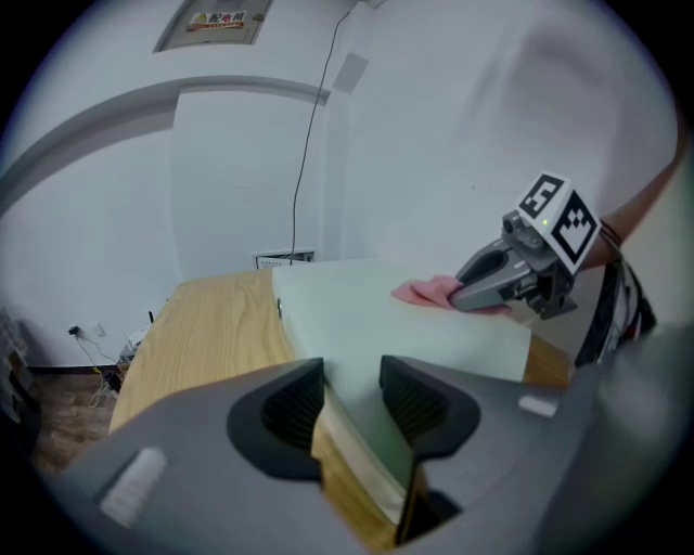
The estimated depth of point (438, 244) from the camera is 38.9 cm.
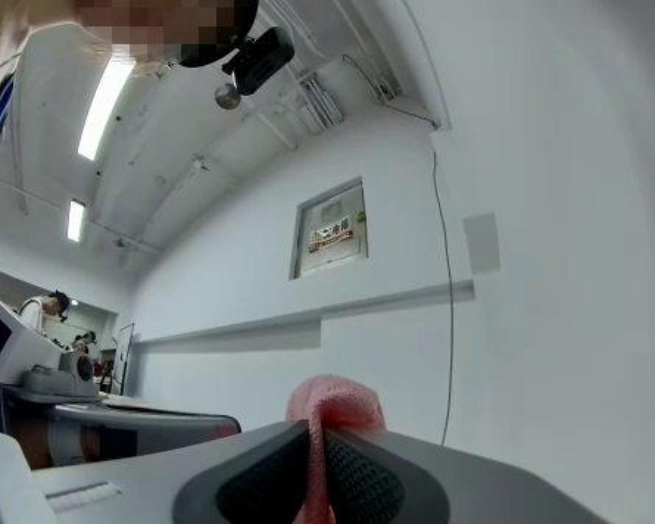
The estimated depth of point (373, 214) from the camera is 110.6 cm.
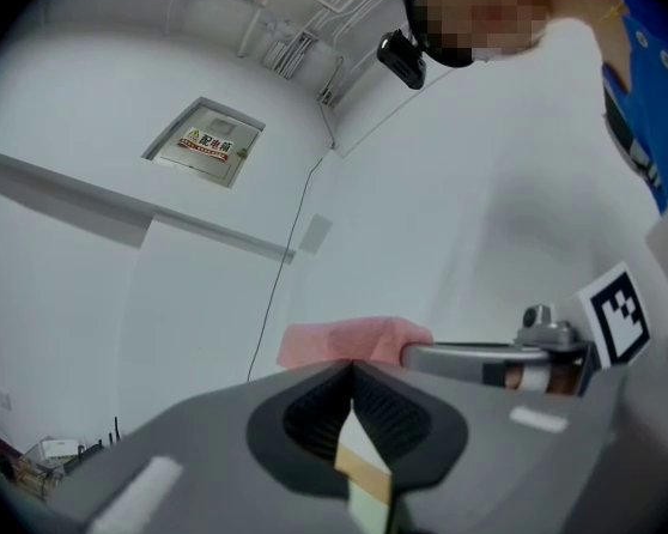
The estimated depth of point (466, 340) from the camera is 29.7 cm.
